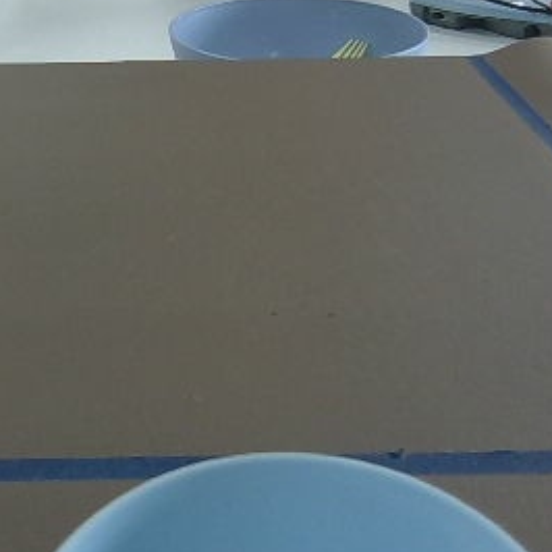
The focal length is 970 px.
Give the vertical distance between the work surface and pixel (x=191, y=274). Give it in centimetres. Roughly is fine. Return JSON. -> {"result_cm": 0}
